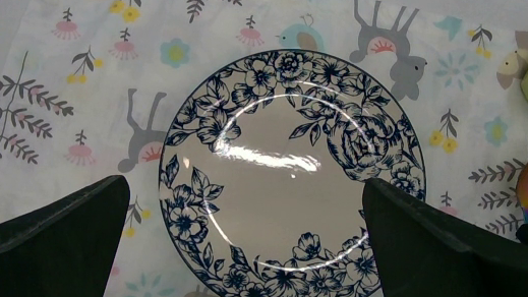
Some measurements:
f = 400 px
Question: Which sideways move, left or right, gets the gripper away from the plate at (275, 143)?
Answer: left

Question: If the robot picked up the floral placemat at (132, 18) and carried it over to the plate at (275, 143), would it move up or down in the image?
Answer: down

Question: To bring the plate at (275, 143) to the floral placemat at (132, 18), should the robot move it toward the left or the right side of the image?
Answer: left

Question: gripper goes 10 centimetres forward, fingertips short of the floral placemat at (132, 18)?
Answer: Yes.

